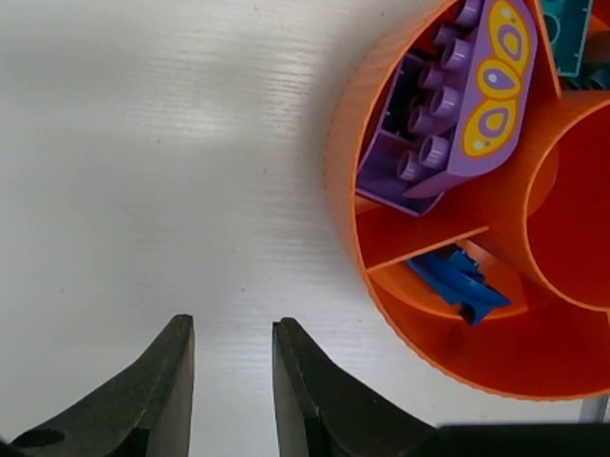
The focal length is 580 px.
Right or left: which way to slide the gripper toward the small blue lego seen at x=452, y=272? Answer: right
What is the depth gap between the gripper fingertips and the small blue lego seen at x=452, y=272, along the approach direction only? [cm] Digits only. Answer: 6.4
